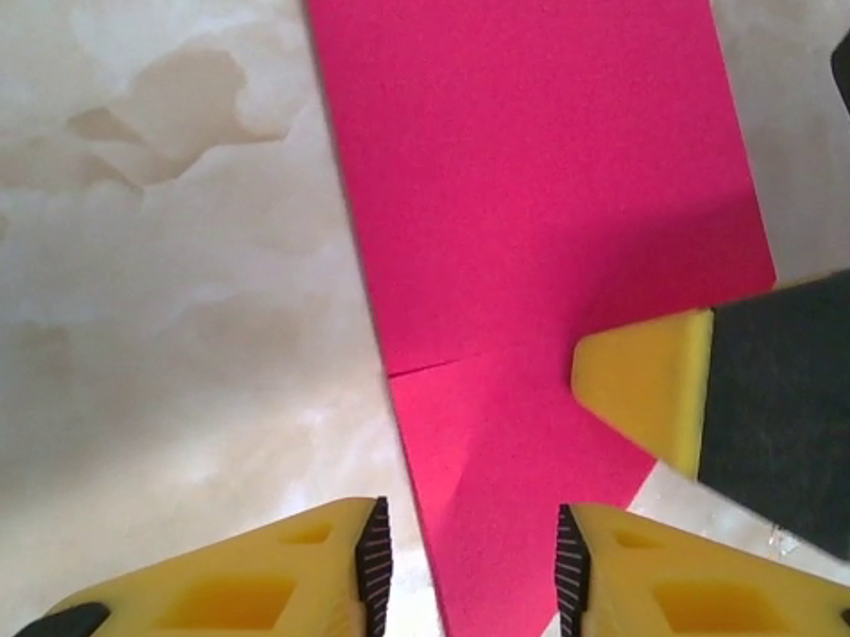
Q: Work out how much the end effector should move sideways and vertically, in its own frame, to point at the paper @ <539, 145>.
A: 17 millimeters to the right / 21 millimeters up
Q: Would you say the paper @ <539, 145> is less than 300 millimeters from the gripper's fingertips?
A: Yep
